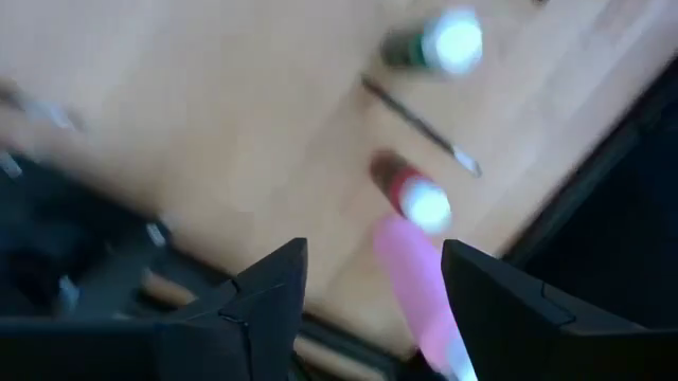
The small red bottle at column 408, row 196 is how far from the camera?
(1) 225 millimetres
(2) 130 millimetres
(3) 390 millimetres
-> 1
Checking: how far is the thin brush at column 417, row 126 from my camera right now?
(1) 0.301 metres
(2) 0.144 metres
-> 1
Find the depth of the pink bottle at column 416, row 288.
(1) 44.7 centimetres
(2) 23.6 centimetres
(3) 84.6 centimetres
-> 2
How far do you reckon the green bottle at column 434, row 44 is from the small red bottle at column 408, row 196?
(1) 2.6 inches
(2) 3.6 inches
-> 2
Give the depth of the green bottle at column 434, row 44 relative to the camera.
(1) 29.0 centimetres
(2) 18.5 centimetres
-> 2
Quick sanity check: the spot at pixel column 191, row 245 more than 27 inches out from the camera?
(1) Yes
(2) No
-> 2
